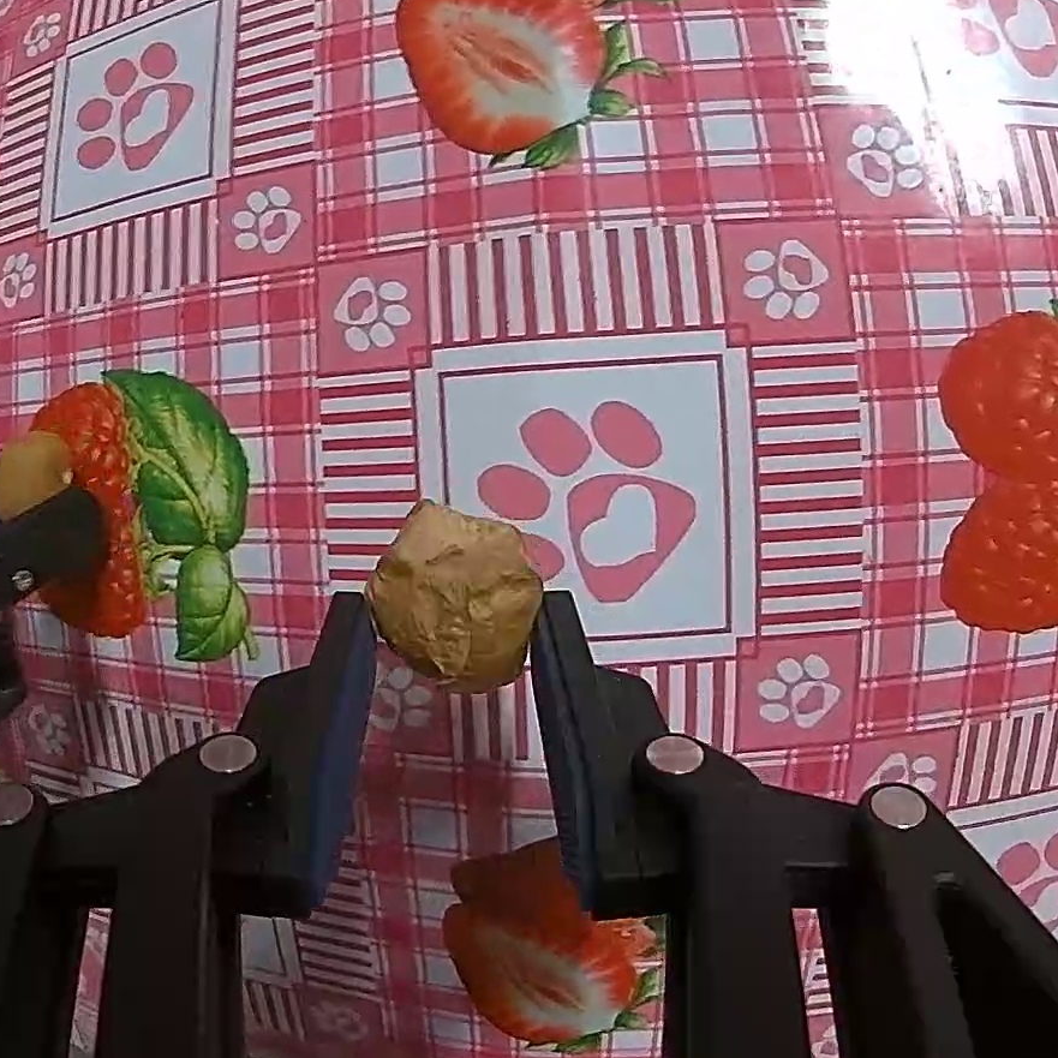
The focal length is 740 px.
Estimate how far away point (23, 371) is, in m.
0.21
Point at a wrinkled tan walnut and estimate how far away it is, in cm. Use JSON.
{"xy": [456, 611], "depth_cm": 11.4}
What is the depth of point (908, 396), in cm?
14.5
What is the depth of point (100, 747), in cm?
20.4
